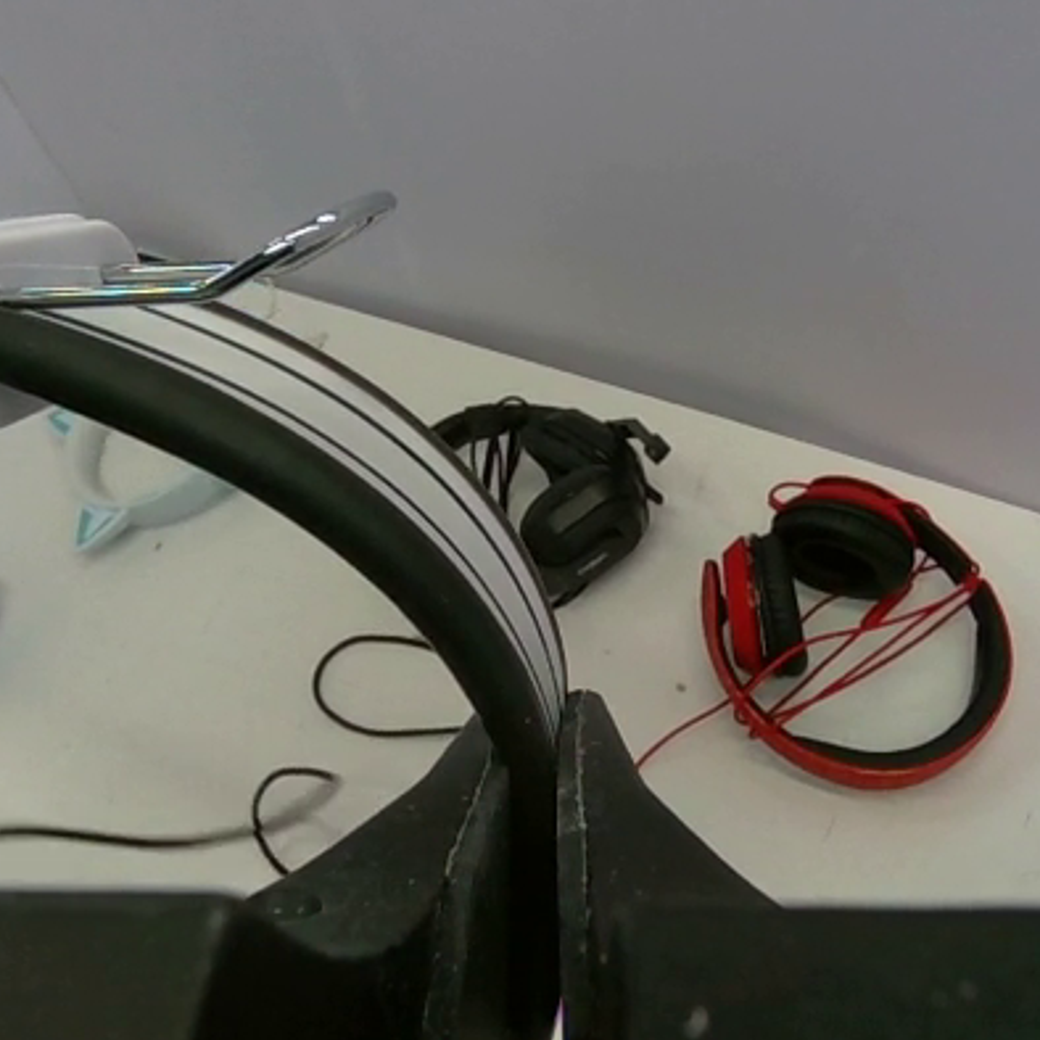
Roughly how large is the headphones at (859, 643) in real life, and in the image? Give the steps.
True size: about 17.0 cm
Edge pixels: (752, 536), (967, 751)
Size in pixels = sqrt((967 - 752)^2 + (751 - 536)^2) = 304 px
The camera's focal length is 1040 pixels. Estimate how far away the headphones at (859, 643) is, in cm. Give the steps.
Depth = focal length * true size / size in pixels = 1040 * 17.0 / 304 = 58.2 cm
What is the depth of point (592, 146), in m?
0.640
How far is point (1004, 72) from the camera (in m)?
0.480
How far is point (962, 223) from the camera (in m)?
0.556
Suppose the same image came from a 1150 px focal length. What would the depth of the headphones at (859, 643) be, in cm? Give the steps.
Depth = focal length * true size / size in pixels = 1150 * 17.0 / 304 = 64.3 cm
